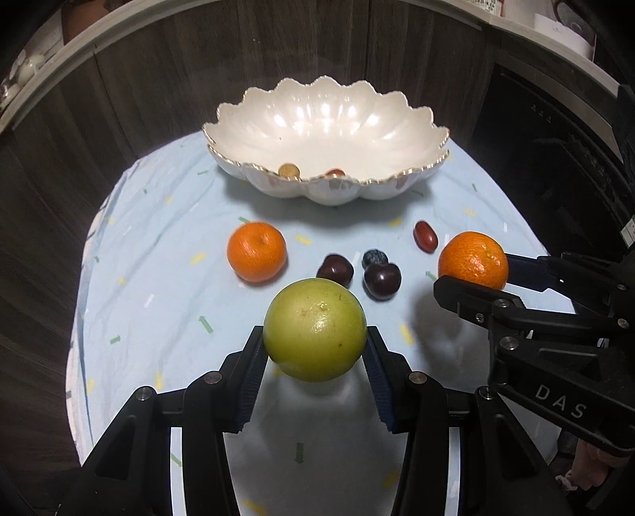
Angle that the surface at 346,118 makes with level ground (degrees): 39
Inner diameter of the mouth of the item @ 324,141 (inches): 10.7
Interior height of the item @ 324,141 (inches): 2.5
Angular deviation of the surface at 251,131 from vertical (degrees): 45
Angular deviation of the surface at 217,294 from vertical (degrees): 90
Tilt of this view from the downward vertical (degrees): 34
